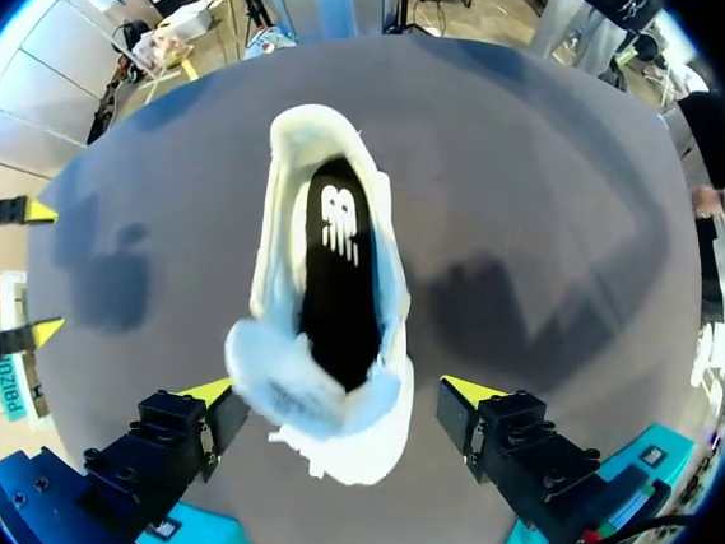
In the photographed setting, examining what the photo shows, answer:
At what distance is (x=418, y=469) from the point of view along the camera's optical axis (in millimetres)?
227

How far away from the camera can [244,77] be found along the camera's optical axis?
25.2 cm

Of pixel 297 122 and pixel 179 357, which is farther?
pixel 179 357

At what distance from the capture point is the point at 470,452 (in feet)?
0.240

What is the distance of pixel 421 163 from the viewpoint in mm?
240

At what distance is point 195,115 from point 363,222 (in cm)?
28.3

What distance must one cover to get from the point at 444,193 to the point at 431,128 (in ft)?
0.239

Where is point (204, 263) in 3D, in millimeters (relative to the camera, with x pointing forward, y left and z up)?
(243, 161, 10)

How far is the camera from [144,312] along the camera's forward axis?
0.798 feet

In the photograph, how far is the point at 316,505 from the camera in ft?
0.747

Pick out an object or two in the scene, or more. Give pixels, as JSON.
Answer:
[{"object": "black insole", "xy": [334, 266]}]

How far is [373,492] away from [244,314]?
0.244m

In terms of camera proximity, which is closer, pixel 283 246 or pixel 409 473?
pixel 283 246

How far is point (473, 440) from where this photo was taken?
0.243ft

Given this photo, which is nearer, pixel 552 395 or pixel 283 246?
pixel 283 246

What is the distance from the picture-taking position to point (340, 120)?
4.94 inches

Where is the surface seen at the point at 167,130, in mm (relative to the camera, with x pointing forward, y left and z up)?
(253, 256, 194)

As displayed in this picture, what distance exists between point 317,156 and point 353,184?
0.030 metres
